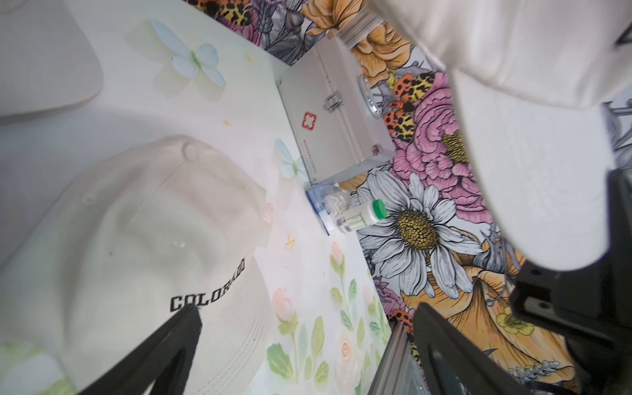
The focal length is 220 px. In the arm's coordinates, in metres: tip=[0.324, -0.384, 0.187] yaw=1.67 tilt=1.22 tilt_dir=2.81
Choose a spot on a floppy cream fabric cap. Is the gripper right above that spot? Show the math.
Floppy cream fabric cap: at (143, 242)
Going straight down, the gripper lands at: (151, 327)
Gap right in the image ~ -0.044 m
Gap up in the image ~ 0.047 m
Image right, in the arm's axes = (cos(yaw), sin(yaw)) = (cos(1.67), sin(1.67)) = (-0.099, 0.995)
Image up, in the arm's axes = (-sin(yaw), cos(yaw)) = (-0.995, -0.099)
Move = gap right * image right + gap up * image up = -0.044 * (-0.099, 0.995) + 0.047 * (-0.995, -0.099) = (-0.042, -0.048) m
Goal = tip + move = (0.324, -0.384) + (-0.042, -0.048) = (0.282, -0.432) m
Distance to move = sqrt((-0.042)**2 + (-0.048)**2) = 0.064 m
Lined up (within 0.02 m)? 0.064 >= 0.02, so no
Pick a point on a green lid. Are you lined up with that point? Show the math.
Green lid: at (378, 204)
Going straight down, the gripper lands at: (151, 327)
Gap right in the image ~ 0.325 m
Gap up in the image ~ 0.215 m
Image right, in the arm's axes = (cos(yaw), sin(yaw)) = (cos(1.67), sin(1.67)) = (-0.099, 0.995)
Image up, in the arm's axes = (-sin(yaw), cos(yaw)) = (-0.995, -0.099)
Move = gap right * image right + gap up * image up = 0.325 * (-0.099, 0.995) + 0.215 * (-0.995, -0.099) = (-0.246, 0.302) m
Goal = tip + move = (0.324, -0.384) + (-0.246, 0.302) = (0.078, -0.082) m
Distance to move = sqrt((-0.246)**2 + 0.302**2) = 0.390 m
Lined up (within 0.02 m)? 0.390 >= 0.02, so no
